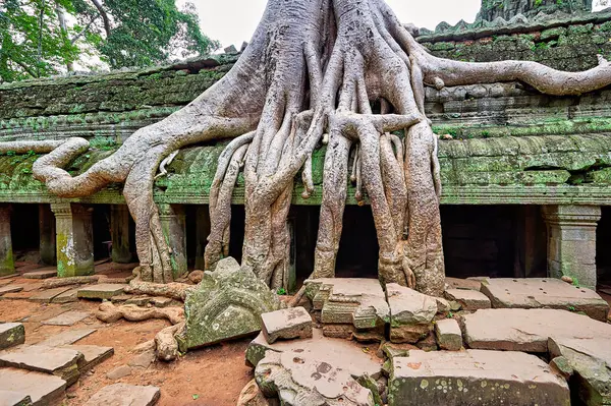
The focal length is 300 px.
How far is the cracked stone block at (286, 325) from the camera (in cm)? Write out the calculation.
Edge pixels: (261, 328), (312, 321)
Real size ≈ 40.2 cm
Apparent size = √((312 - 261)² + (328 - 321)²) = 51 px
Depth = focal length × real size / apparent size = 300 × 40.2 / 51 = 236.5 cm
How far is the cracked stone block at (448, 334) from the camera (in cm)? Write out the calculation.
Edge pixels: (449, 318), (449, 350)
Real size ≈ 23.1 cm
Apparent size = 350 - 318 = 32 px
Depth = focal length × real size / apparent size = 300 × 23.1 / 32 = 216.6 cm
